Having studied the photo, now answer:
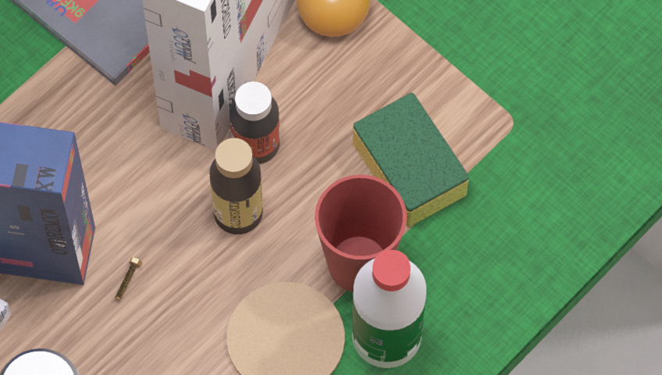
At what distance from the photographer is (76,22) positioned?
2.18m

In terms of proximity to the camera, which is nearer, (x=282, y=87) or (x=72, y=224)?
(x=72, y=224)

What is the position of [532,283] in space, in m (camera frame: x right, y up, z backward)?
(0.171, -0.082, -2.102)

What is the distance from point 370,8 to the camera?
2205 mm

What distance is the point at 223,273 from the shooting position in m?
2.10

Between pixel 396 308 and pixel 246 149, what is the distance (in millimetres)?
184

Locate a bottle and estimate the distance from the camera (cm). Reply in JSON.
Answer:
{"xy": [256, 120], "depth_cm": 207.7}

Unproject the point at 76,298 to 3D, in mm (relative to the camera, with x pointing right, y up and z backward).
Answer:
(-215, -94, -2095)

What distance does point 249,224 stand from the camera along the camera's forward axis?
82.86 inches

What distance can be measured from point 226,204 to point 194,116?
0.290 ft

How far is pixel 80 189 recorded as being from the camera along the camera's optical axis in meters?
2.01

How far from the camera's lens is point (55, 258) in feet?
6.72

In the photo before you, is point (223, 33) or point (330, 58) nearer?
point (223, 33)

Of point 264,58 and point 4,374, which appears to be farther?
point 264,58

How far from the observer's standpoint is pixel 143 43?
2173mm

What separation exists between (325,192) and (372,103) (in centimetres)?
17.1

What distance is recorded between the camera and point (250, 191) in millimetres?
2044

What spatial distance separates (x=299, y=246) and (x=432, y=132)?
0.491 ft
